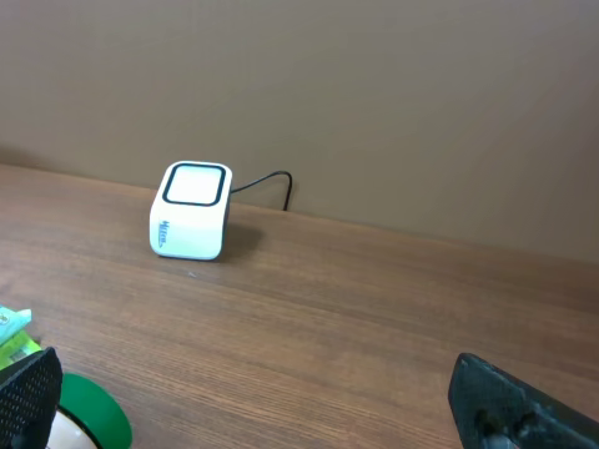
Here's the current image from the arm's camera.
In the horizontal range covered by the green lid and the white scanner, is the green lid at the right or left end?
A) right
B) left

B

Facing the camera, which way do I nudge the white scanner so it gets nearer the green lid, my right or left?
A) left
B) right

B

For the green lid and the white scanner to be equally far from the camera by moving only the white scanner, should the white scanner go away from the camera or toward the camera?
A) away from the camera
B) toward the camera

B

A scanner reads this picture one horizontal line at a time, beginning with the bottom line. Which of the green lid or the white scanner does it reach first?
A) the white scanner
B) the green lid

B

